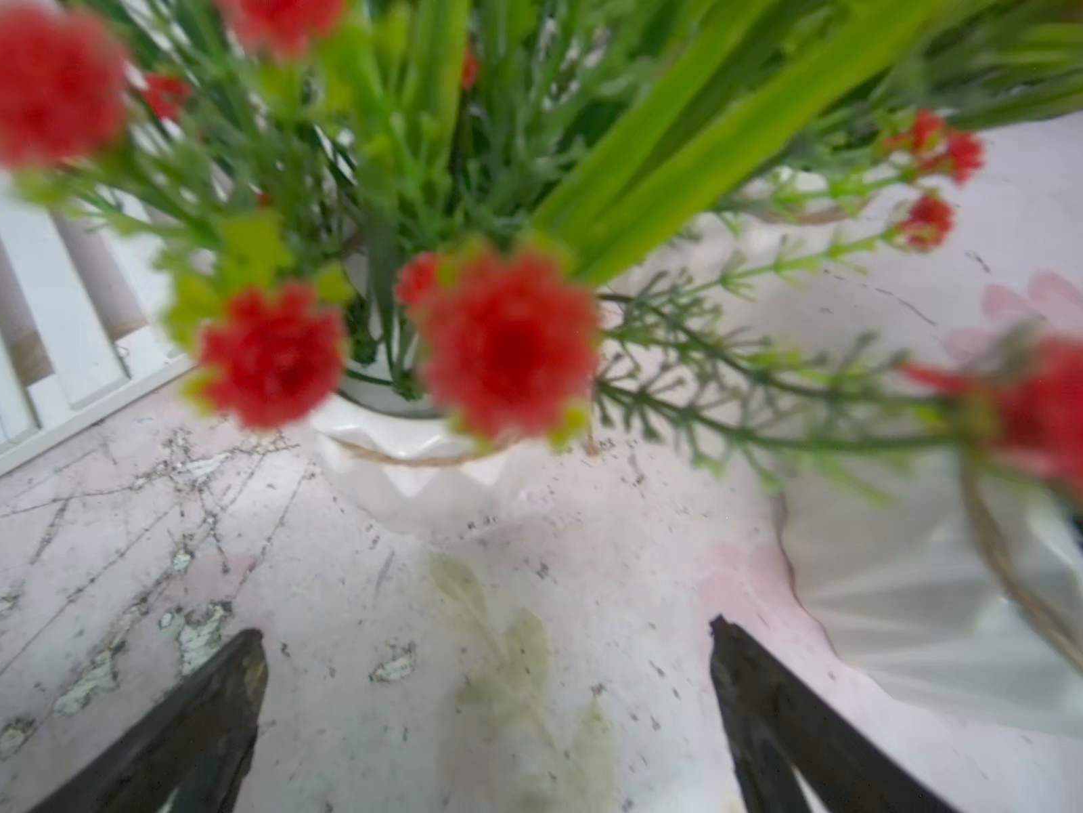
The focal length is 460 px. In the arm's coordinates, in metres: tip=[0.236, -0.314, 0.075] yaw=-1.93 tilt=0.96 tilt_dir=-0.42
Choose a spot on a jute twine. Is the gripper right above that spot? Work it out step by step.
Jute twine: pixel (979, 512)
Going straight down, the gripper lands at: (475, 654)
Error right in the picture ≈ 0.117 m
Error up in the picture ≈ 0.027 m
Picture right, in the arm's axes = (cos(yaw), sin(yaw)) = (cos(-1.93), sin(-1.93)) = (-0.352, -0.936)
Picture up, in the arm's axes = (-sin(yaw), cos(yaw)) = (0.936, -0.352)
Move = error right * picture right + error up * picture up = 0.117 * (-0.352, -0.936) + 0.027 * (0.936, -0.352) = (-0.016, -0.119) m
Goal = tip + move = (0.236, -0.314) + (-0.016, -0.119) = (0.220, -0.433) m
Length of the move = sqrt((-0.016)^2 + (-0.119)^2) = 0.120 m
Lined up (within 0.02 m)? 0.120 >= 0.02, so no
